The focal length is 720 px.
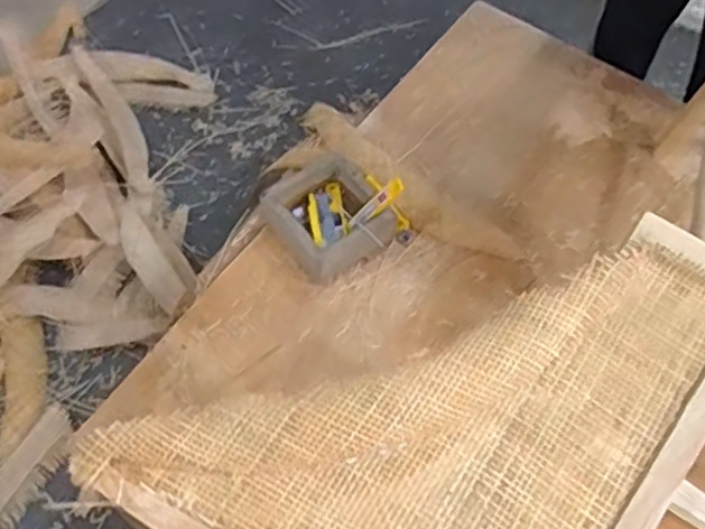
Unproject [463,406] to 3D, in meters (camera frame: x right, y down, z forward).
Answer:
(0.089, 0.114, 0.590)

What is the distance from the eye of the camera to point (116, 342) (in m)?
1.566

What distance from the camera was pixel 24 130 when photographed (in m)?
1.800

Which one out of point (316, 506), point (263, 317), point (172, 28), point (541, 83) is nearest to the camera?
point (316, 506)

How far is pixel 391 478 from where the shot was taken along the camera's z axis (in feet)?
1.897

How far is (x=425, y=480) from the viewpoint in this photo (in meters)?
0.579

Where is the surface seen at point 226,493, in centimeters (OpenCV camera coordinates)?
(-10.1, 18.5, 57.8)

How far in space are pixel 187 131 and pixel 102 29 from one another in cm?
42.2

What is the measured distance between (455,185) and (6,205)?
1.034 meters

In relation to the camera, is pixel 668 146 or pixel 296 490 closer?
pixel 296 490

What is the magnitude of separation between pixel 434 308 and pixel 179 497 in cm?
68.0

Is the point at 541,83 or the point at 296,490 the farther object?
the point at 541,83

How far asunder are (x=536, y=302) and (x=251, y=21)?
166.9 centimetres

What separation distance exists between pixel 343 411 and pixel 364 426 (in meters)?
0.020

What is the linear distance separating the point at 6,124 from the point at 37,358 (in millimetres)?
642

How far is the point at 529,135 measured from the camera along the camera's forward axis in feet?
4.562

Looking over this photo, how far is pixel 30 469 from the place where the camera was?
142.2 centimetres

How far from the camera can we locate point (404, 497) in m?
0.575

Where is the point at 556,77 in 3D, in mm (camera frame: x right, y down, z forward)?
(403, -369, 1458)

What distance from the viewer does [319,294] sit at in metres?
1.188

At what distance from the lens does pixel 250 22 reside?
2051 mm

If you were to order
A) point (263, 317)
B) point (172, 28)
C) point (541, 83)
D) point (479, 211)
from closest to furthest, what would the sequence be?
point (263, 317), point (479, 211), point (541, 83), point (172, 28)

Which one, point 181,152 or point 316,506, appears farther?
point 181,152
